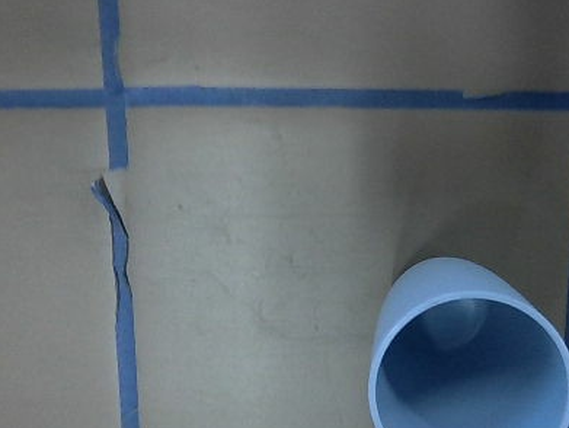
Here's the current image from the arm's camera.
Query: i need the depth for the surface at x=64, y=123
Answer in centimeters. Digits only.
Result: 36.2
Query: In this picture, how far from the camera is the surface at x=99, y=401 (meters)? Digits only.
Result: 0.387
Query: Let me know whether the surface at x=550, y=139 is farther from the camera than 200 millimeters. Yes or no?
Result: yes
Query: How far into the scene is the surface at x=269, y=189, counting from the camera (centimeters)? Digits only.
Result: 35.6
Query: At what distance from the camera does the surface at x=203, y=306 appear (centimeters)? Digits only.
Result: 37.1
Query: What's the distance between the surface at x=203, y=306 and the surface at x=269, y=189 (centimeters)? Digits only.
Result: 7.4
